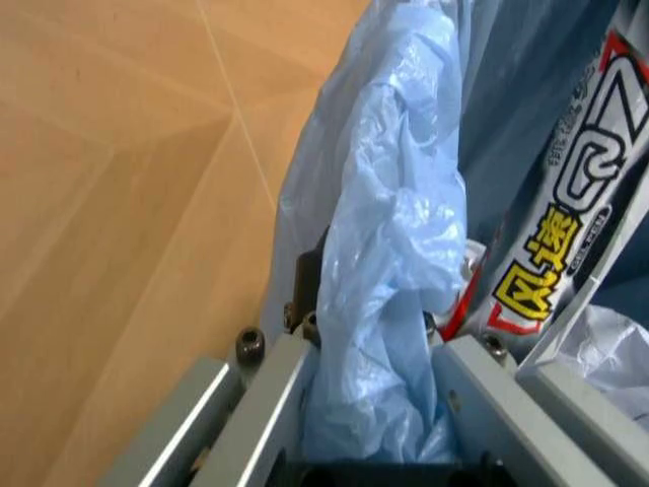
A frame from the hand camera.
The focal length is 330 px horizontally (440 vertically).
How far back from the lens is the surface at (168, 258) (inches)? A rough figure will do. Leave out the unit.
18
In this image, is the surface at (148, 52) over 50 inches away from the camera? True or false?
False.
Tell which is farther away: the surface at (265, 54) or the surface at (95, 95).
surface at (265, 54)
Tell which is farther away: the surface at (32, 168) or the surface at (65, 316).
surface at (32, 168)
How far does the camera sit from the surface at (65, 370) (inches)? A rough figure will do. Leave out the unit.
15
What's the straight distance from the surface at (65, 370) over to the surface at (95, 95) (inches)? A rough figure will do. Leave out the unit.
13
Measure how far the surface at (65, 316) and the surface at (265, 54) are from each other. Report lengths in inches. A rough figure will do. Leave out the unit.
18
